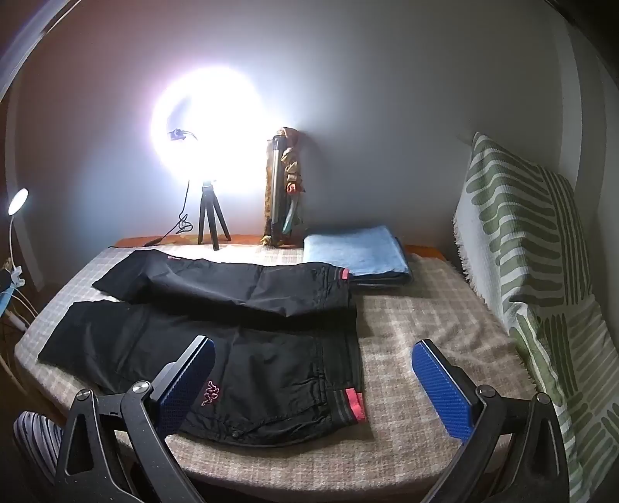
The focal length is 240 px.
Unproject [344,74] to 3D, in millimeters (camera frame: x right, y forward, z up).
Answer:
(84, 482, 518)

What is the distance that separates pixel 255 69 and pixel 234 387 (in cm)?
71.7

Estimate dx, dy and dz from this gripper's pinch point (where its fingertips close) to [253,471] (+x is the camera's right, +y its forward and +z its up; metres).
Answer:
(-0.069, 0.074, -0.196)

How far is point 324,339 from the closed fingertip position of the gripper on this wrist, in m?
0.261

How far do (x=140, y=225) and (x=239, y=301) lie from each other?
59.4 centimetres

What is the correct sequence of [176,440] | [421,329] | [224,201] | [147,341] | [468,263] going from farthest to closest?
1. [224,201]
2. [468,263]
3. [421,329]
4. [147,341]
5. [176,440]

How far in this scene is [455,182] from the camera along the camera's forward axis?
2.054 feet

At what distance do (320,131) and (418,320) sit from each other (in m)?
0.520

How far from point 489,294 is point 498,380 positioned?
10.54 inches

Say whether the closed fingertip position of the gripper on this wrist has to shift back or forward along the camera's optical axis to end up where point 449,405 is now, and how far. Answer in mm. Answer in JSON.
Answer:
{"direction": "back", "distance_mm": 57}

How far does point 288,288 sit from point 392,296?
21.5 cm

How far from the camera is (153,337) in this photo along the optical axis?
0.343m

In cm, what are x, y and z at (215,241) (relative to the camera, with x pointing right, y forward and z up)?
(-26.4, 62.3, 8.0)

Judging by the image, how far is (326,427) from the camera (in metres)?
0.251

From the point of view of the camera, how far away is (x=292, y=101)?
0.526 meters

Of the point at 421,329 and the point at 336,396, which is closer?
the point at 336,396

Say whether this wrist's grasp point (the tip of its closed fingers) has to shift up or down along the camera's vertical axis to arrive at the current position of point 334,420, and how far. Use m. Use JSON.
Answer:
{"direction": "down", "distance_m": 0.149}

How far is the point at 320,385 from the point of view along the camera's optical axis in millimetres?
305

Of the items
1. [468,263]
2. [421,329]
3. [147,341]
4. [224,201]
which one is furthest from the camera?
[224,201]

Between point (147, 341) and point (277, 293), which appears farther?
point (277, 293)

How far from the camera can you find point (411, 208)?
0.683m

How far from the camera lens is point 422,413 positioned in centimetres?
26.5

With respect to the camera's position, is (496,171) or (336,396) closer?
(336,396)

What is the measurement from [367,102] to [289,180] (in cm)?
30.7

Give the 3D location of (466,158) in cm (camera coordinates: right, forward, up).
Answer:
(47.6, 58.0, 34.8)

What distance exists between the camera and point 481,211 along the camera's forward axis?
52.1 cm

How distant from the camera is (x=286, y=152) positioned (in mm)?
553
